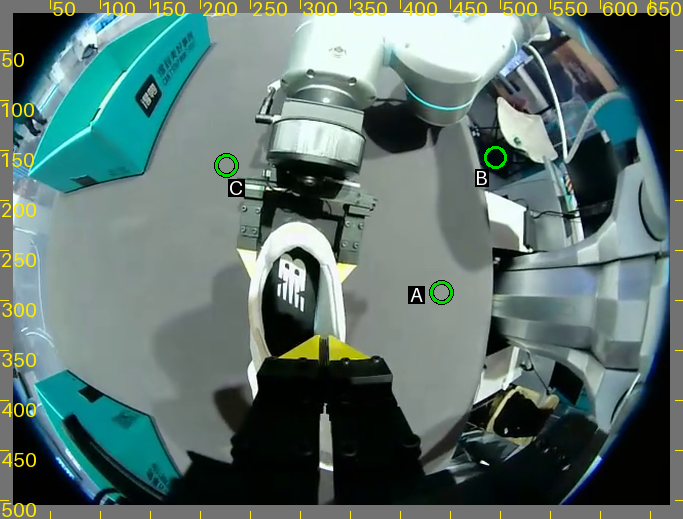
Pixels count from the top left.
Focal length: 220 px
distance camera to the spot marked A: 30.6 cm
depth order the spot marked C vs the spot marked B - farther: The spot marked B
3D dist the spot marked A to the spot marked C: 36.6 cm
